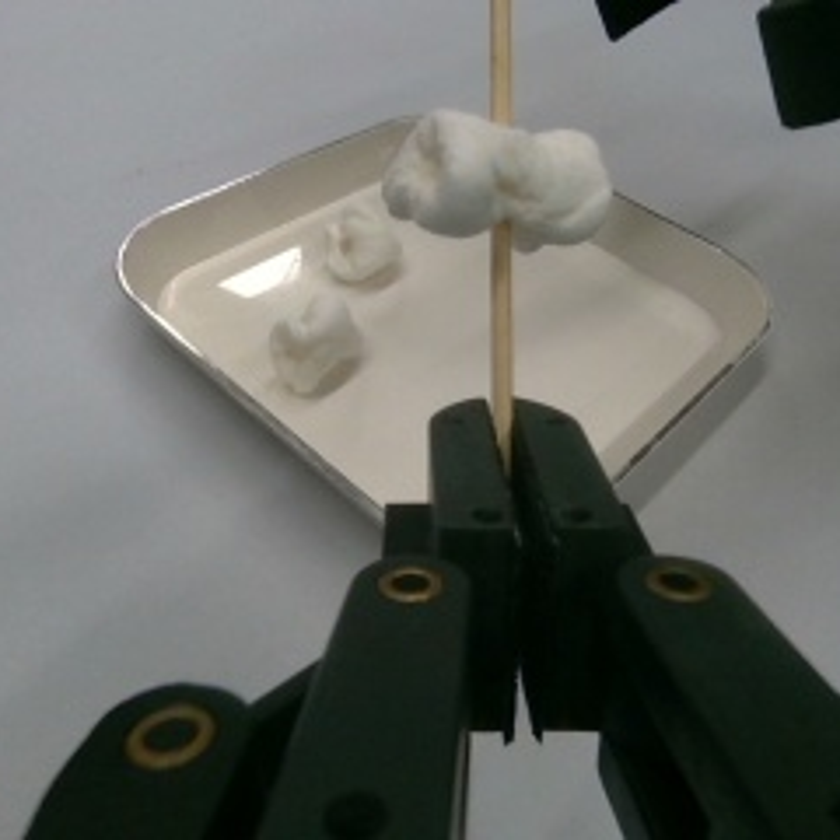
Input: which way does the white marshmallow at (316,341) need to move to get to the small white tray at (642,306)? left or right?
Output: right
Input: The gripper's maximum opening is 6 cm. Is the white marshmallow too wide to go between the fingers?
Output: no
